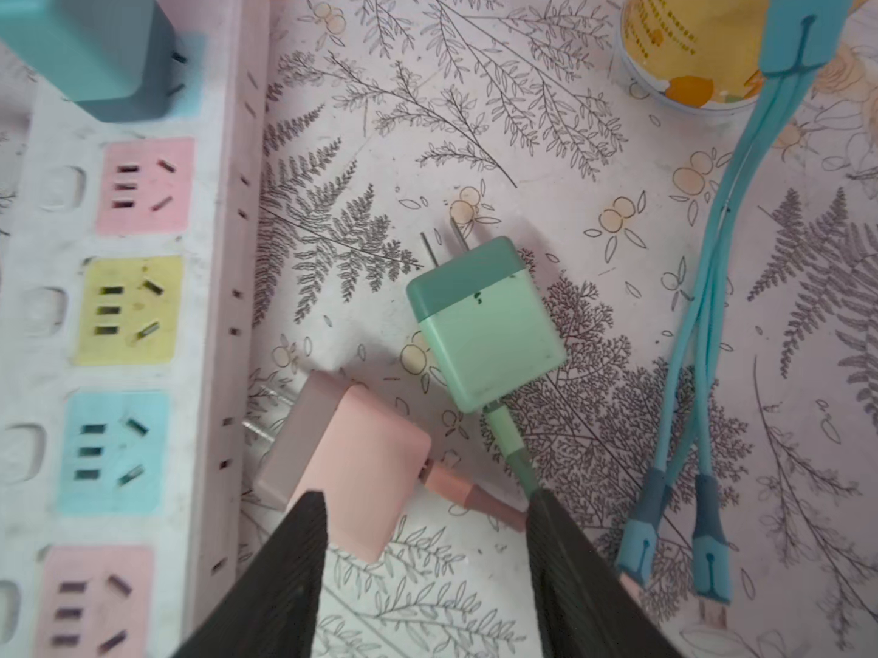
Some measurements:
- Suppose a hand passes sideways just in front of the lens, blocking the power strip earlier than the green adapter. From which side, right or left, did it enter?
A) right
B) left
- B)
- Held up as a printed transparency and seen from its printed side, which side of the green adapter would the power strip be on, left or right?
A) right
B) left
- B)
